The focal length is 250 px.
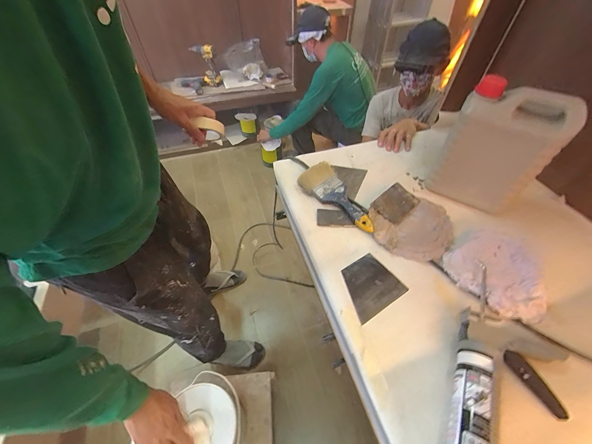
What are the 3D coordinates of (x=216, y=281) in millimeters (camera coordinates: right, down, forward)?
(-398, 299, 1276)

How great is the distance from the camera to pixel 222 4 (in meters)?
1.387

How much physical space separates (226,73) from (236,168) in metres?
0.583

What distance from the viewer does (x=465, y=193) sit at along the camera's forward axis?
0.635 meters

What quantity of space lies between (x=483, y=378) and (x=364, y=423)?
29.15 inches

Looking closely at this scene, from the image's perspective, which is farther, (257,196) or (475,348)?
(257,196)

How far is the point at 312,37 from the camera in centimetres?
113.5

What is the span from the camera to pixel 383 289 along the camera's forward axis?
1.494ft

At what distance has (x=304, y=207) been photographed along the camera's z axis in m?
0.579

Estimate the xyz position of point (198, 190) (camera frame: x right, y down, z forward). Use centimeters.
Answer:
(-62.1, -19.9, 162.4)

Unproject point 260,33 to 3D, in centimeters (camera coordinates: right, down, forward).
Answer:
(-21.6, -115.6, 155.9)

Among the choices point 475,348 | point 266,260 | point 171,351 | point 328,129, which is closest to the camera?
point 475,348

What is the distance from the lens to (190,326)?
68.5 cm

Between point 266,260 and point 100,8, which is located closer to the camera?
point 100,8

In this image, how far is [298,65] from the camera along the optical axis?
1.401 metres

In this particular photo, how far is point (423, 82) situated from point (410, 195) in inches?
19.84

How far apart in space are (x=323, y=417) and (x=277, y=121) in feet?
5.165

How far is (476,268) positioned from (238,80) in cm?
167.6

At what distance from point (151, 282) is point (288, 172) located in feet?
1.289

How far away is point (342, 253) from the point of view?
50.9 cm

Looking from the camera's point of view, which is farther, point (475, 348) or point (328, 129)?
point (328, 129)

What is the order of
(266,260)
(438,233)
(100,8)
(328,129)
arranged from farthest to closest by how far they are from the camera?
(328,129) → (266,260) → (438,233) → (100,8)

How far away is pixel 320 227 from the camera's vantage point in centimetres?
54.7
